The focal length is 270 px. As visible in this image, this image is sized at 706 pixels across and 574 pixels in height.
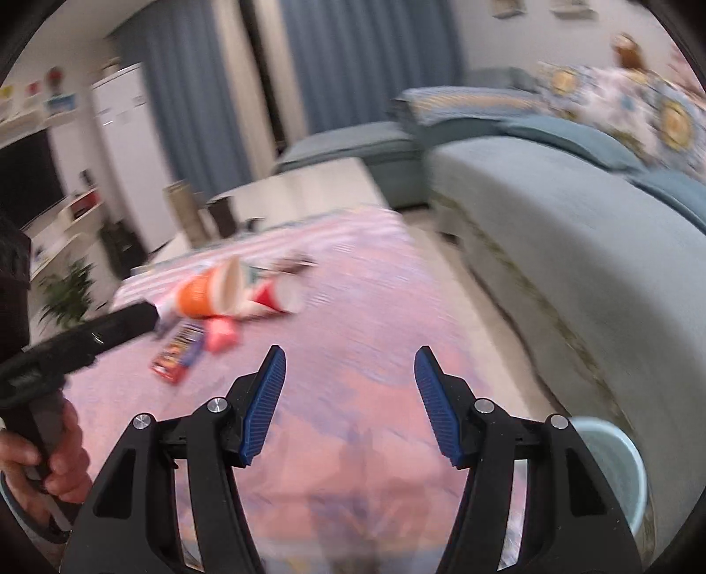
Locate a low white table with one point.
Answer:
(300, 190)

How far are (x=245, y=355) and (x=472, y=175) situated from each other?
77.7cm

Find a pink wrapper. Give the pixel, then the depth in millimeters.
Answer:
[221, 336], 309 millimeters

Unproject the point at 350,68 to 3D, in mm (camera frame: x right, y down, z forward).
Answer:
(-18, -1819, 1738)

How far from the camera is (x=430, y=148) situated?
3.466 feet

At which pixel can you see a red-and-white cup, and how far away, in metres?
[283, 298], 0.335 metres

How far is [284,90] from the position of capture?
5.959 ft

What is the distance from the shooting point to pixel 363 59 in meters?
1.69

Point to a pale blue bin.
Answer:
[618, 468]

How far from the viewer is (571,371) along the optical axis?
413 mm

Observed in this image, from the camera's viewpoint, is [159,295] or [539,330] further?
[539,330]

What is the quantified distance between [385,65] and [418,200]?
1431mm

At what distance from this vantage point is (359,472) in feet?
0.57

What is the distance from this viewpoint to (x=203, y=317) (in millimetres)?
354

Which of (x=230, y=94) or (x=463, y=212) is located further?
(x=230, y=94)

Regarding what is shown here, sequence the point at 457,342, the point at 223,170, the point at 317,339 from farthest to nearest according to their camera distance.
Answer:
the point at 223,170, the point at 317,339, the point at 457,342

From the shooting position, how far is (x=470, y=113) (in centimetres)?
92.6

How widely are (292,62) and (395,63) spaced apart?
2.847ft

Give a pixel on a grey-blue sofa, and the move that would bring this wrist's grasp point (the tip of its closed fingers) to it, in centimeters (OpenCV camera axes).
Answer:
[574, 247], offset (40.4, -10.6, 24.2)

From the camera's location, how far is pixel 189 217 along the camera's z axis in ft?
1.94

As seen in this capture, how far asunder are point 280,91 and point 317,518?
2545mm

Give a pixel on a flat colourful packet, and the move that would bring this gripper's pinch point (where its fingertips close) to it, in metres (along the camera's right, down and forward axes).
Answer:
(179,353), offset (-0.231, 0.054, 0.170)

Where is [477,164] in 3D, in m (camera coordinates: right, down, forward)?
(0.377, -0.365, 0.701)
